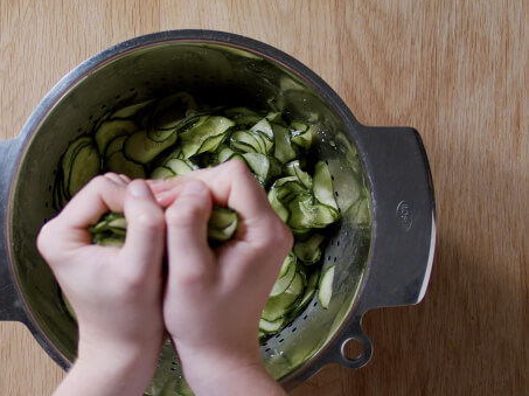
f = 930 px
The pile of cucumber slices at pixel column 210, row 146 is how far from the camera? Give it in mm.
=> Roughly 723 millimeters from the viewpoint.
